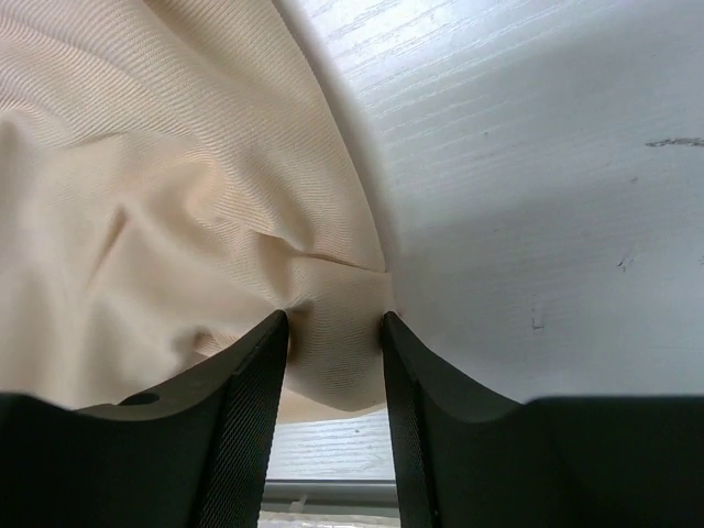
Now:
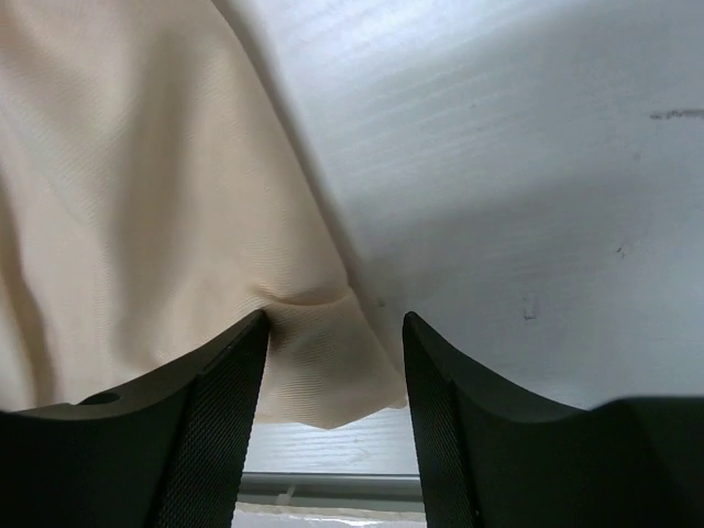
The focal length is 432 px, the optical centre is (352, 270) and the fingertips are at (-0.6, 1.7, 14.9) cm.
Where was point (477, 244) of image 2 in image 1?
[490, 257]
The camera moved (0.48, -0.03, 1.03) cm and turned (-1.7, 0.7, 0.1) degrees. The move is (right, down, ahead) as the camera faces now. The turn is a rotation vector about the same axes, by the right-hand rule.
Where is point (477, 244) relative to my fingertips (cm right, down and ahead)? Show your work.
Match in image 1: (490, 257)
Lens distortion: small
Without the rotation = (490, 257) rotated by (1.7, -0.7, -0.1) degrees = (484, 244)
Parallax in x = 484 − 477 = 7 px, too small to triangulate
Estimated depth ≈ 13.0 cm
Right of the camera = (x − centre x) × depth ÷ focal length = (477 − 352) × 13.0 ÷ 432 = 3.8 cm
Down from the camera = (y − centre y) × depth ÷ focal length = (244 − 270) × 13.0 ÷ 432 = -0.8 cm
From the fingertips = (right, down, depth) − fingertips = (3.8, -0.8, 13.0) − (-0.6, 1.7, 14.9) = (4.4, -2.5, -1.9) cm
Would the fingertips close on that exact spot? no
